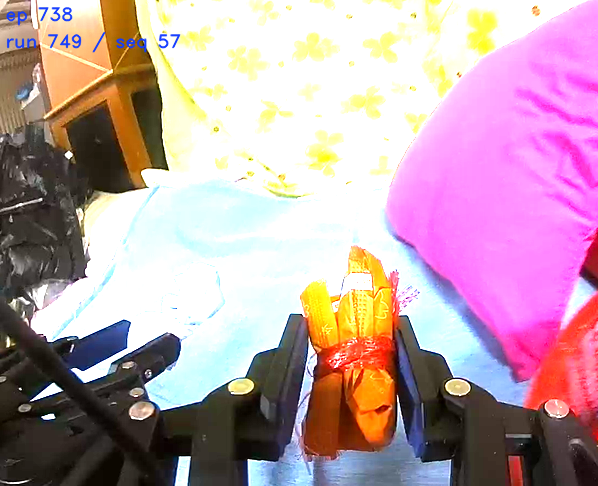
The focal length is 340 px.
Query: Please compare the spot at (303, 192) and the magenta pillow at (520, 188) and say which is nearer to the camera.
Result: The magenta pillow at (520, 188)
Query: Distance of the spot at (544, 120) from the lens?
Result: Approx. 8.0 inches
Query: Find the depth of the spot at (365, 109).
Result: Approx. 31.4 inches
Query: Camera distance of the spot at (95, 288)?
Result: Approx. 23.1 inches
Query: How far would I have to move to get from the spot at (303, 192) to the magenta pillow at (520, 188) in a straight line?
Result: Approx. 22.1 inches
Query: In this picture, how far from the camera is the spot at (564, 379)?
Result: Approx. 3.8 inches
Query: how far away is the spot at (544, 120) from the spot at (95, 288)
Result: Approx. 29.4 inches
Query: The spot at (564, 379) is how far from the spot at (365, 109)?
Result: Approx. 31.8 inches
